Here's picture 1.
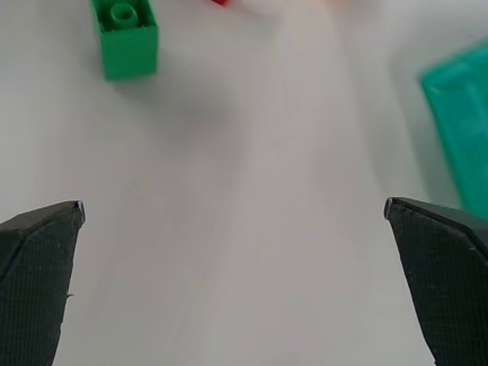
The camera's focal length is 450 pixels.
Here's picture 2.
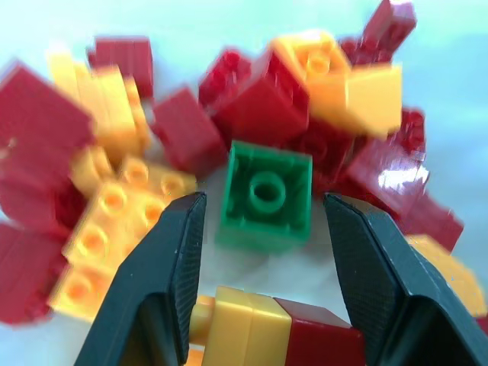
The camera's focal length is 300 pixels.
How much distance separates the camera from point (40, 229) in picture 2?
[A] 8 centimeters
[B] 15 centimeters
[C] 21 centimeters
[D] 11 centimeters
[D]
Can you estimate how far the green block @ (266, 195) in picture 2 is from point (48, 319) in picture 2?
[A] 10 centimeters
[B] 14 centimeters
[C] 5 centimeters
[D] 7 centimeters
[A]
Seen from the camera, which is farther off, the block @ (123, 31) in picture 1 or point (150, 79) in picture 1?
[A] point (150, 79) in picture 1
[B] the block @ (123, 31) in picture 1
[A]
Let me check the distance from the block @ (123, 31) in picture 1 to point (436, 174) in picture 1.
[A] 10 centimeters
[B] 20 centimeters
[B]
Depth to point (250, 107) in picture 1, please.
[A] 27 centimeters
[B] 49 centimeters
[A]
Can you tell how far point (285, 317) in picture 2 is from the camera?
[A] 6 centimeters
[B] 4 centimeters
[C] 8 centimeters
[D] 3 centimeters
[C]
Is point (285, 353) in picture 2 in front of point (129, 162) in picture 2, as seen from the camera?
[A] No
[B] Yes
[B]
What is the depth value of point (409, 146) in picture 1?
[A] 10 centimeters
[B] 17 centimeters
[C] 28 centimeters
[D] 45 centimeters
[C]
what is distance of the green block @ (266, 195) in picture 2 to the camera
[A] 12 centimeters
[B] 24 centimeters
[A]
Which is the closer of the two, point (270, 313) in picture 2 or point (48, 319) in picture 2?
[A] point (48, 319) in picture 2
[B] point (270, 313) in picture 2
[B]
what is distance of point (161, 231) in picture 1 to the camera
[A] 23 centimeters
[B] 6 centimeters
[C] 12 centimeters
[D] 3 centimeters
[A]
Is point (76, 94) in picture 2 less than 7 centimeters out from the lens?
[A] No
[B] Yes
[A]
